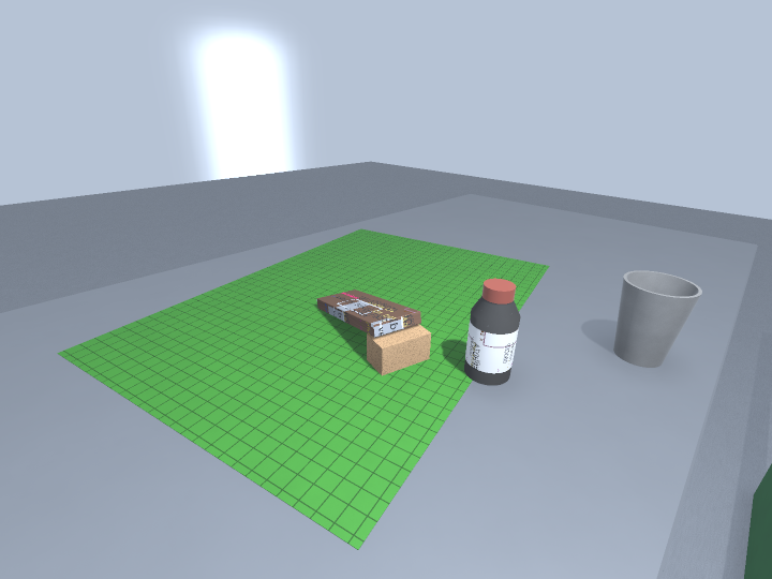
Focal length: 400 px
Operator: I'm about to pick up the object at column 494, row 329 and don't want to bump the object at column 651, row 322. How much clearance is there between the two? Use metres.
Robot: 0.126
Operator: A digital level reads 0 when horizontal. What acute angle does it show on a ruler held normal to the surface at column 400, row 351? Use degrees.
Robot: 0
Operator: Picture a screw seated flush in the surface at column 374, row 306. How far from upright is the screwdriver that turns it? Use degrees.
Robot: 13
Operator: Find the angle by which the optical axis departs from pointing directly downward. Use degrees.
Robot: 65
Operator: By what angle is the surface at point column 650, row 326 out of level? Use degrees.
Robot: 83
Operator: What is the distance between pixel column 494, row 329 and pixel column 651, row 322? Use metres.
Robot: 0.172
